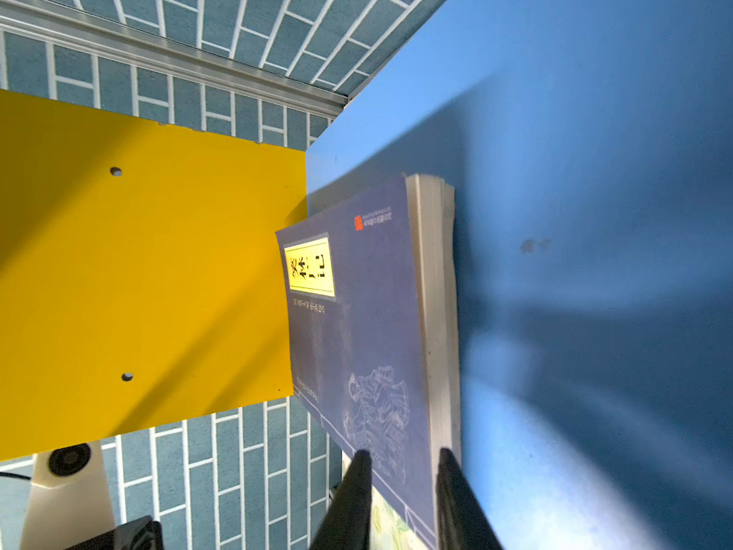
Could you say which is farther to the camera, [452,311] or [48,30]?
[48,30]

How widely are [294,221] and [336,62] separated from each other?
334 mm

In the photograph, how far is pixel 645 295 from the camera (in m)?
0.068

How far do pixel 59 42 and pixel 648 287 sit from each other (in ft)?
2.116

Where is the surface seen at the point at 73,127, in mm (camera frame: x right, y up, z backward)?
(-179, 85, -216)

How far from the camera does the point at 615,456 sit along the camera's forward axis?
0.074 meters

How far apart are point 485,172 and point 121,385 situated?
260mm

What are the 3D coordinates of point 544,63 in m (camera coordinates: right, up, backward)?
(0.054, 0.059, -0.090)

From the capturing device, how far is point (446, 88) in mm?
128

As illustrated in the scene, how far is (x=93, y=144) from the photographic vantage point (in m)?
0.220

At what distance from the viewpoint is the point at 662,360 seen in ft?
0.214

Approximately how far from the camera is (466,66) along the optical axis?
11.8 centimetres

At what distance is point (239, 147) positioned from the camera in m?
0.259

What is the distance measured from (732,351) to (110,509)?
0.363m

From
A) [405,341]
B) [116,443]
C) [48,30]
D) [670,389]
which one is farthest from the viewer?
[116,443]

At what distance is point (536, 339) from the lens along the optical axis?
9.3cm

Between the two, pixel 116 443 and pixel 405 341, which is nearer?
pixel 405 341
